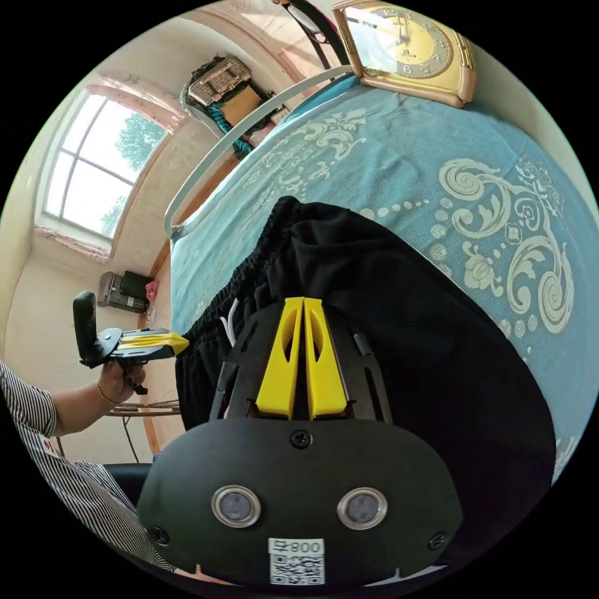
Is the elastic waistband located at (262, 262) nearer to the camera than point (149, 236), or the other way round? the elastic waistband located at (262, 262)
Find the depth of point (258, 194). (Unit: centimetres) 34.8 centimetres
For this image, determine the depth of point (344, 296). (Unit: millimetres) 184 millimetres
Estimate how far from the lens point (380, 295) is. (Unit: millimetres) 170 millimetres
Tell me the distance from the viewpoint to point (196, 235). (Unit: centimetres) 47.2 centimetres
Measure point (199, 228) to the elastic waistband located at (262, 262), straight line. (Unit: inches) 15.4 inches
